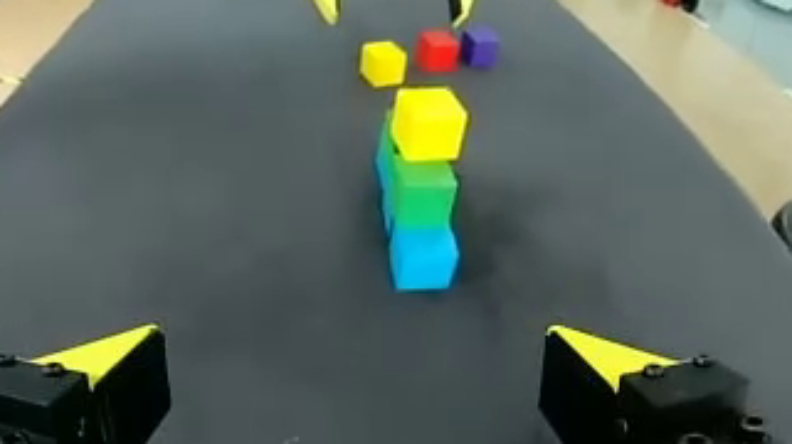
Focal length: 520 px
Would the purple cube at x=482, y=45 need a longer hook than the green cube at x=420, y=193 to pull it in to the camera?
A. yes
B. no
Answer: A
Which of the purple cube at x=482, y=45 or the yellow cube at x=425, y=119 could the wrist camera touch with a shorter straight move?
A. the yellow cube
B. the purple cube
Answer: A
